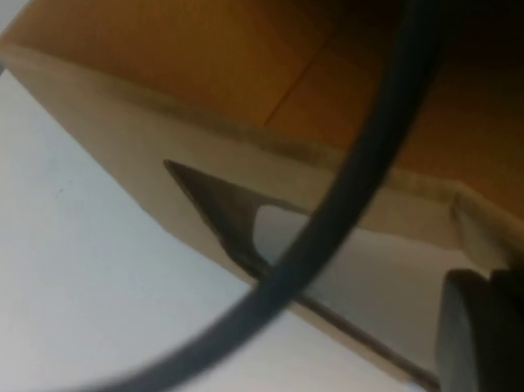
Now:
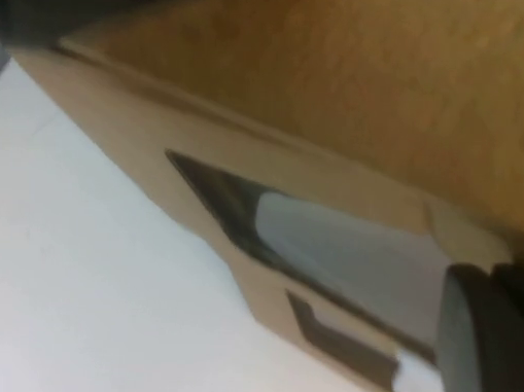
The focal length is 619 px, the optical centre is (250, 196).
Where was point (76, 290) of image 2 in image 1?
[112, 244]
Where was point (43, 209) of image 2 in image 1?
[74, 169]
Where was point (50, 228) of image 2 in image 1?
[83, 187]
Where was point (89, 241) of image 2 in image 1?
[123, 197]
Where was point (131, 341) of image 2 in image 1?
[171, 290]
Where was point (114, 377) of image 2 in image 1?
[155, 324]
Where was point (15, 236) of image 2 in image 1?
[47, 195]
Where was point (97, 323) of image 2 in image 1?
[135, 275]
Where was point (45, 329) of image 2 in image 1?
[81, 282]
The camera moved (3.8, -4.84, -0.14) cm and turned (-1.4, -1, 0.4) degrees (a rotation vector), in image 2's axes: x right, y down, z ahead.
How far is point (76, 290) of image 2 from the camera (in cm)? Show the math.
In image 1: (112, 244)
Lens distortion: small
Corrected for the turn = (112, 244) rotated by (1.4, 1, -0.4) degrees = (124, 230)
Parallax in y = 230 - 290 = -60 px
Pixels from centre = 230 - 196 = 34 px
Depth = (focal length · move down - pixels from centre · move ahead) / parallax = (619 · (-4.84) - 34 · (-0.14)) / (-60) = (-2995.96 - (-4.76)) / (-60) = -2991.2 / (-60) = 49.9 cm
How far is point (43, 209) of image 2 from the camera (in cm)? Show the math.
In image 1: (74, 169)
Lens distortion: small
Corrected for the turn = (74, 169) rotated by (1.4, 1, -0.4) degrees = (85, 155)
Parallax in y = 155 - 209 = -54 px
Pixels from centre = 155 - 196 = -41 px
Depth = (focal length · move down - pixels from centre · move ahead) / parallax = (619 · (-4.84) - (-41) · (-0.14)) / (-54) = (-2995.96 - 5.74) / (-54) = -3001.7 / (-54) = 55.6 cm
